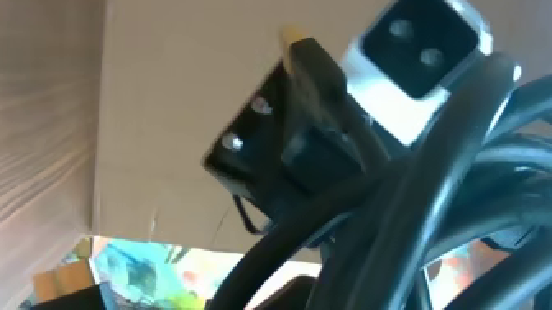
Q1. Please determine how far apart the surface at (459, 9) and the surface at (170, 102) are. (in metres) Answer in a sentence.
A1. I get 0.722 metres.

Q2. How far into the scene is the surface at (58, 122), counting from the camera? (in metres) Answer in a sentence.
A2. I'd say 0.762 metres.

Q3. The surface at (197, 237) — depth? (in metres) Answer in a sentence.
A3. The camera is 0.963 metres from the surface at (197, 237).

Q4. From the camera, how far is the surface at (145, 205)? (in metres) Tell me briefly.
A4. 0.948 metres.

